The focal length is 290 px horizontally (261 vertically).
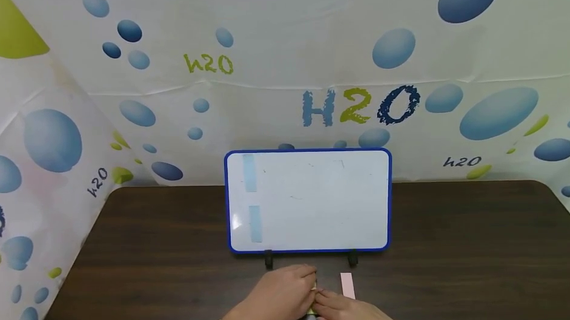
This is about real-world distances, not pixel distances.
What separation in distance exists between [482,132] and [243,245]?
1.662ft

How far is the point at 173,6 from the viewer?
1.299 feet

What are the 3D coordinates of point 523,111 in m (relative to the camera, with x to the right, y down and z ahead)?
(0.418, -0.093, 0.517)

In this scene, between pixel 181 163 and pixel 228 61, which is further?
pixel 181 163

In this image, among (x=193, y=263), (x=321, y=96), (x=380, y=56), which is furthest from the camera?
(x=193, y=263)

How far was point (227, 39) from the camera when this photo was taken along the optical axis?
422 millimetres

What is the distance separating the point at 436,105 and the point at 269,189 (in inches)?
13.07

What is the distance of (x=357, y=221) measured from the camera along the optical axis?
51.9 centimetres

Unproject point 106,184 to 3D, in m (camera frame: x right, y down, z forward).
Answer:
(-0.403, 0.062, 0.652)

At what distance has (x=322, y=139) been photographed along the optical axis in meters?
0.570

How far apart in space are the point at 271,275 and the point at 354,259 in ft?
0.583

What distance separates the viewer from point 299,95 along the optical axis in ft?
1.617

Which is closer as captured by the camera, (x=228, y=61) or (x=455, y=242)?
(x=228, y=61)

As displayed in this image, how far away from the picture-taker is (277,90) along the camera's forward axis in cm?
48.9

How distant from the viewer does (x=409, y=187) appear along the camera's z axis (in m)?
0.646

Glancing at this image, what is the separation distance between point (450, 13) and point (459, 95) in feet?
0.512

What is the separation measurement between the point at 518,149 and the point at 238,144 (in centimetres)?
61.3

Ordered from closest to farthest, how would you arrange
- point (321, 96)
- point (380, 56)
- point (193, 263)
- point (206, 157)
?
point (380, 56) → point (321, 96) → point (193, 263) → point (206, 157)

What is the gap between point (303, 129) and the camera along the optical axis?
550 mm

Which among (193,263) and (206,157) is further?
(206,157)

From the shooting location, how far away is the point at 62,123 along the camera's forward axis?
20.84 inches

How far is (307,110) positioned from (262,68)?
106 millimetres

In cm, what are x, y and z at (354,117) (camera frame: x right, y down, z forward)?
(12.4, -8.4, 52.5)
